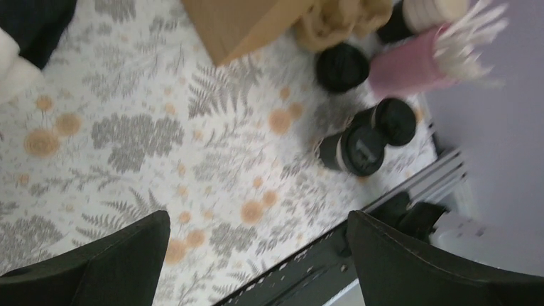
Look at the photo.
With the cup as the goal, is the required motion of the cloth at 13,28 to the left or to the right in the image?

Right.

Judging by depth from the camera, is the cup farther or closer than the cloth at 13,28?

Farther.

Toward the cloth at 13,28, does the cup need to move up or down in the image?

Up.

